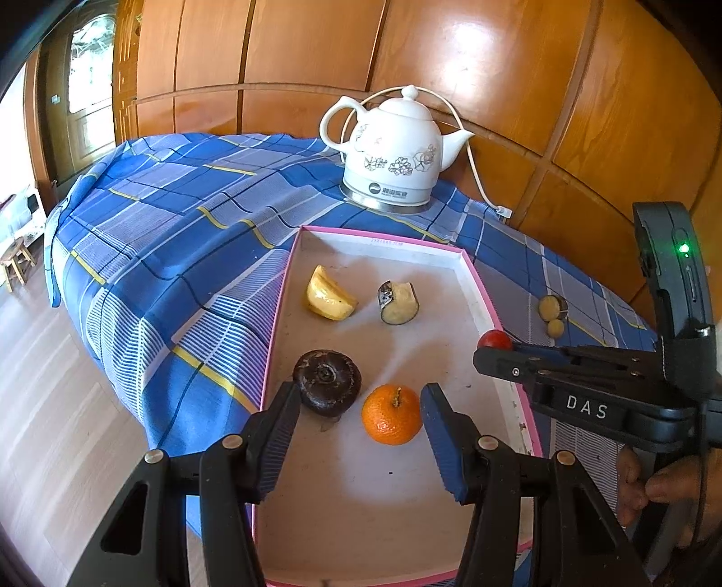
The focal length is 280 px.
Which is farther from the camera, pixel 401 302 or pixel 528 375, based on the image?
pixel 401 302

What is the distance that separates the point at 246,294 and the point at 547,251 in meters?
0.54

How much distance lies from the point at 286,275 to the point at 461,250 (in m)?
0.20

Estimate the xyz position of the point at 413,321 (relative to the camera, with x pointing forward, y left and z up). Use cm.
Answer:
(25.1, -5.0, -0.6)

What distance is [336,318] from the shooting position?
22.9cm

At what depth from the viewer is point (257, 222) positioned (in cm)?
29.6

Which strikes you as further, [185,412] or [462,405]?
[462,405]

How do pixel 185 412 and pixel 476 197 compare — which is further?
pixel 476 197

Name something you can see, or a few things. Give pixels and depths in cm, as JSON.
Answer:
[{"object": "red fruit", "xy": [495, 339], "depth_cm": 17.6}, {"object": "pink-rimmed tray", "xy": [485, 300], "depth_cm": 25.0}, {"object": "orange", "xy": [391, 419], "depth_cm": 15.1}, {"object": "dark brown fruit", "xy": [327, 382], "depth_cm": 17.2}]

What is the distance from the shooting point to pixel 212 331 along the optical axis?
20.7 centimetres

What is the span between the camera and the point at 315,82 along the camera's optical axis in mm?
464

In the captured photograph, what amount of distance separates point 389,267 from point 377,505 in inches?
9.04

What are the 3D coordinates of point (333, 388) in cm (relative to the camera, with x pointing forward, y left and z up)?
(16.9, 1.6, -4.6)

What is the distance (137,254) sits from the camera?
0.757ft

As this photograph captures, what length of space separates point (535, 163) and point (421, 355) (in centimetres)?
47.3

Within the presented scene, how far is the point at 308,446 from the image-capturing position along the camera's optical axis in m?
0.16

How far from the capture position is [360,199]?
1.308ft

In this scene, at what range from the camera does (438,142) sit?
34.0cm
